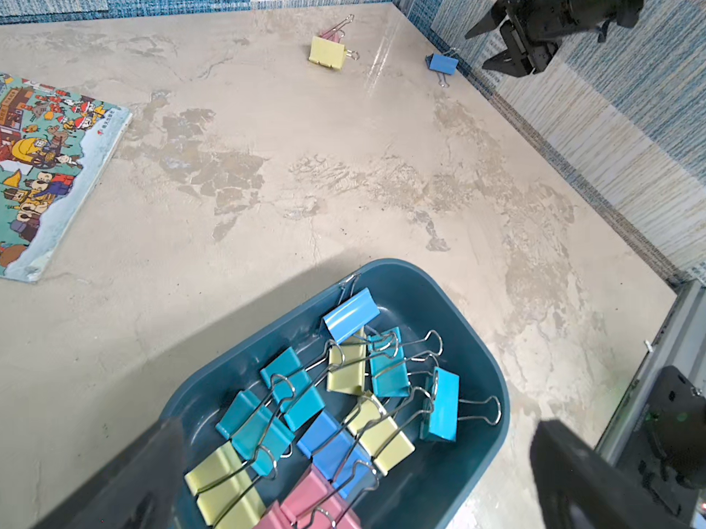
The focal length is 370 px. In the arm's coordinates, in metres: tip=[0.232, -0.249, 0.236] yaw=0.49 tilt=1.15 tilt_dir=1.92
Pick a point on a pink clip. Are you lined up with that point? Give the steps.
Pink clip: pixel (311, 492)
Where the gripper would land if lowered vertically: (266, 497)
Gap right in the picture ≈ 0.028 m
Gap up in the picture ≈ 0.002 m
Picture right, in the arm's axes = (cos(yaw), sin(yaw)) = (cos(0.49), sin(0.49)) = (0.882, 0.471)
Picture up, in the arm's axes = (-sin(yaw), cos(yaw)) = (-0.471, 0.882)
Move = gap right × picture right + gap up × picture up = 0.028 × (0.882, 0.471) + 0.002 × (-0.471, 0.882) = (0.024, 0.015) m
Goal = tip + move = (0.232, -0.249) + (0.024, 0.015) = (0.256, -0.234) m
Distance to move = √(0.024² + 0.015²) = 0.028 m
Lined up (within 0.02 m)? 0.028 ≥ 0.02, so no
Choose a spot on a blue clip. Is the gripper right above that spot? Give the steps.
Blue clip: pixel (344, 321)
Where the gripper would land if lowered vertically: (266, 497)
Gap right in the picture ≈ 0.043 m
Gap up in the picture ≈ 0.114 m
Picture right, in the arm's axes = (cos(yaw), sin(yaw)) = (cos(0.49), sin(0.49)) = (0.882, 0.471)
Picture up, in the arm's axes = (-sin(yaw), cos(yaw)) = (-0.471, 0.882)
Move = gap right × picture right + gap up × picture up = 0.043 × (0.882, 0.471) + 0.114 × (-0.471, 0.882) = (-0.016, 0.121) m
Goal = tip + move = (0.232, -0.249) + (-0.016, 0.121) = (0.216, -0.128) m
Distance to move = √((-0.016)² + 0.121²) = 0.122 m
Lined up (within 0.02 m)? 0.122 ≥ 0.02, so no
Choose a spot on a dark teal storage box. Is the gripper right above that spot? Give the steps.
Dark teal storage box: pixel (406, 512)
Where the gripper would land if lowered vertically: (266, 497)
Gap right in the picture ≈ 0.100 m
Gap up in the picture ≈ -0.008 m
Picture right, in the arm's axes = (cos(yaw), sin(yaw)) = (cos(0.49), sin(0.49)) = (0.882, 0.471)
Picture up, in the arm's axes = (-sin(yaw), cos(yaw)) = (-0.471, 0.882)
Move = gap right × picture right + gap up × picture up = 0.100 × (0.882, 0.471) + (-0.008) × (-0.471, 0.882) = (0.092, 0.040) m
Goal = tip + move = (0.232, -0.249) + (0.092, 0.040) = (0.324, -0.209) m
Distance to move = √(0.092² + 0.040²) = 0.100 m
Lined up (within 0.02 m)? 0.100 ≥ 0.02, so no
